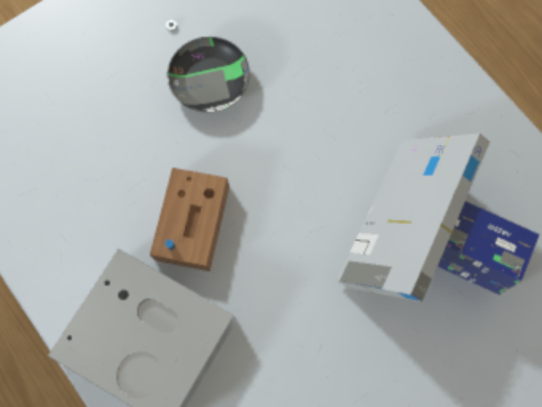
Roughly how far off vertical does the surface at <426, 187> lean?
35°
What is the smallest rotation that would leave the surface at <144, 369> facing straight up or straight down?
0°
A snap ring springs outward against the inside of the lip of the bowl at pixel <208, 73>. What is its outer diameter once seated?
3 inches
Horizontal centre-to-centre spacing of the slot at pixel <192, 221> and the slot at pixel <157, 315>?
4 inches
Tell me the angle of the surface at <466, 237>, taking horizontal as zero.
0°
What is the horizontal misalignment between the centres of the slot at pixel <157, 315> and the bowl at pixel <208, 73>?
10 inches
